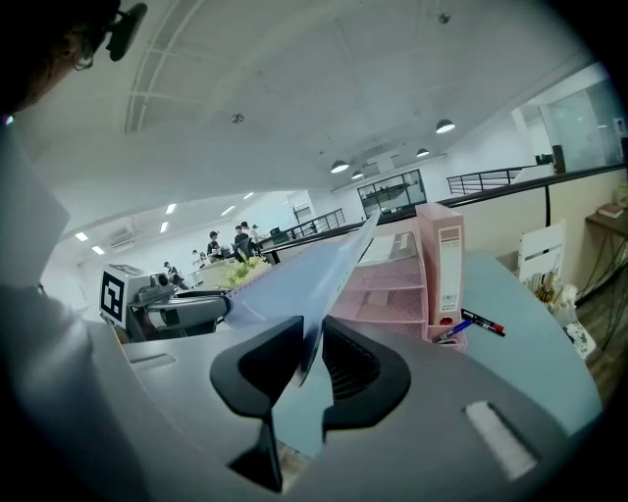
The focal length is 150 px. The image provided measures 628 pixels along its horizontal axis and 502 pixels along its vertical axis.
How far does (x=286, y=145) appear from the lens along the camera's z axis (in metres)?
3.32

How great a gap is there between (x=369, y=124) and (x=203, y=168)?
15.046ft

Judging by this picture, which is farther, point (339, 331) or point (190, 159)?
point (190, 159)

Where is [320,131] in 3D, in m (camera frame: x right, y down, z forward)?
(0.135, -3.088, 3.451)

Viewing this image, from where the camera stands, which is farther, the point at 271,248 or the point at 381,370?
the point at 271,248

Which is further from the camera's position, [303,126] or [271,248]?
[303,126]

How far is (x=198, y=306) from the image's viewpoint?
0.461 feet

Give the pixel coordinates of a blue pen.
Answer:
[458, 327]

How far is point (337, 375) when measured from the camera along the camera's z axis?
82 mm

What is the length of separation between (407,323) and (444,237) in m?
0.17

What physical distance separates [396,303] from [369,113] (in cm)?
494.2

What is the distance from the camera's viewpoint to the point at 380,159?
17.731ft

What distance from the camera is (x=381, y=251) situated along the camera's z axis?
0.40 meters

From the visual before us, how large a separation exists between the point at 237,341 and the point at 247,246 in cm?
98.4

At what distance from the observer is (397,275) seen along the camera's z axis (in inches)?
10.36

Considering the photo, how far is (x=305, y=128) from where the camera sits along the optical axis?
3158 mm

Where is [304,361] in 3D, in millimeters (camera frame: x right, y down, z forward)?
(-8, 87, 94)

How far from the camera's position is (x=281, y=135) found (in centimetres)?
299.8
